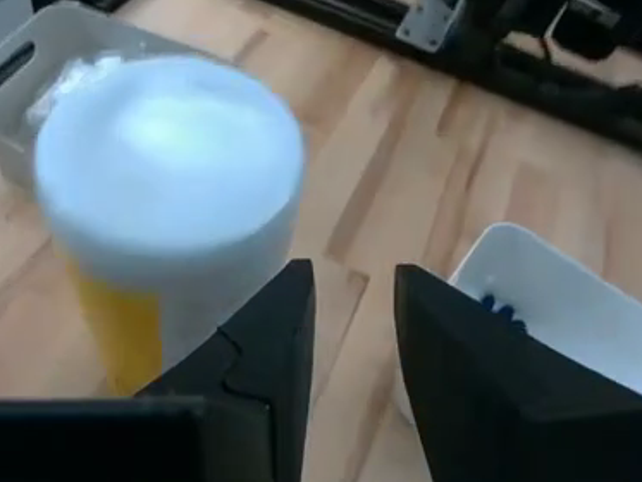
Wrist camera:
### How far does the tall white cylinder at (171, 200) sit from the gripper fingertips?
10.9 centimetres

